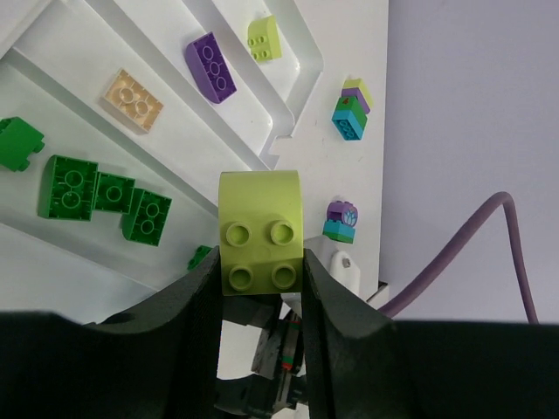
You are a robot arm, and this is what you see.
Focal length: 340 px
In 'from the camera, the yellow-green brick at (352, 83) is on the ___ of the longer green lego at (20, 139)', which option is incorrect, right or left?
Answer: Left
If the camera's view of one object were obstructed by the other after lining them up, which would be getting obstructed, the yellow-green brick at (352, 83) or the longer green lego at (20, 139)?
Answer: The yellow-green brick
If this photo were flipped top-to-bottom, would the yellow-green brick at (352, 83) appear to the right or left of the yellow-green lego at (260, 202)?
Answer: Right
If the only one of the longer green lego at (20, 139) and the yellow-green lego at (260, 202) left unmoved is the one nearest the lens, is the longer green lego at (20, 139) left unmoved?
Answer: No
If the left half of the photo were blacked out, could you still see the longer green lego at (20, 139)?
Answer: No
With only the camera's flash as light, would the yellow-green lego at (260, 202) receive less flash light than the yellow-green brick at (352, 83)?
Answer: No
